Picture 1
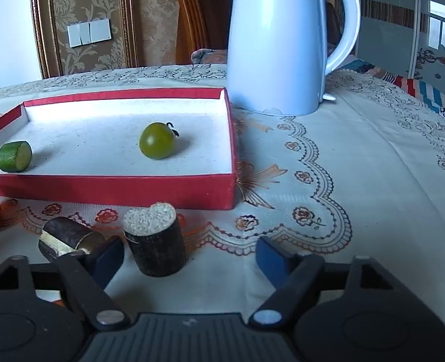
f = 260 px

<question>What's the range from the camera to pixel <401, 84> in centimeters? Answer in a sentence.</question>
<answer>The distance from the camera to pixel <401, 84> comes out to 159.2 centimeters.</answer>
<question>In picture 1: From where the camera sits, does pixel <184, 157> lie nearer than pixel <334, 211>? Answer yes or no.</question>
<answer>No.</answer>
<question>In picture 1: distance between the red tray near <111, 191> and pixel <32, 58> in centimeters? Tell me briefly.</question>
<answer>Straight-line distance, the red tray near <111, 191> to pixel <32, 58>: 93.3 centimeters.</answer>
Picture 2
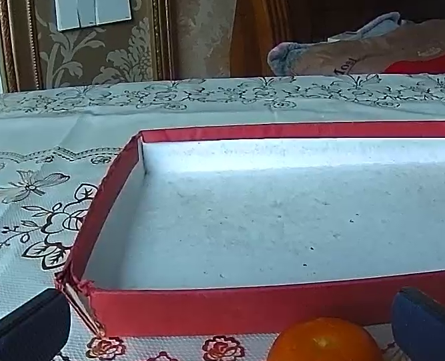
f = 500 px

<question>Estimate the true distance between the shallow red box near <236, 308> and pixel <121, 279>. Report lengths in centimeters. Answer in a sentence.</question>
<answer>The Euclidean distance from the shallow red box near <236, 308> to pixel <121, 279> measures 8.0 centimeters.</answer>
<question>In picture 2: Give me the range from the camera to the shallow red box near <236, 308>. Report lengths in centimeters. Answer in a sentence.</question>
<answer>The shallow red box near <236, 308> lies at roughly 20.3 centimeters from the camera.</answer>
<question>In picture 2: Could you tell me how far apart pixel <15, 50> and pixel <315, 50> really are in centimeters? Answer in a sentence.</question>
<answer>The distance separating pixel <15, 50> and pixel <315, 50> is roughly 70.2 centimeters.</answer>
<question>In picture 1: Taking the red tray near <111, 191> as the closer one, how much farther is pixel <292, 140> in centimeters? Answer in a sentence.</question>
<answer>Seen from the camera, pixel <292, 140> lies further off than the red tray near <111, 191> by about 10.9 centimeters.</answer>
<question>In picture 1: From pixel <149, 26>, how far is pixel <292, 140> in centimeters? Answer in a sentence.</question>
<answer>The vector from pixel <149, 26> to pixel <292, 140> has a length of 106.0 centimeters.</answer>
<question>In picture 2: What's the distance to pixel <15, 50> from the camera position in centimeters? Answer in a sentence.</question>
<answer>From where the picture was taken, pixel <15, 50> is about 86.3 centimeters away.</answer>
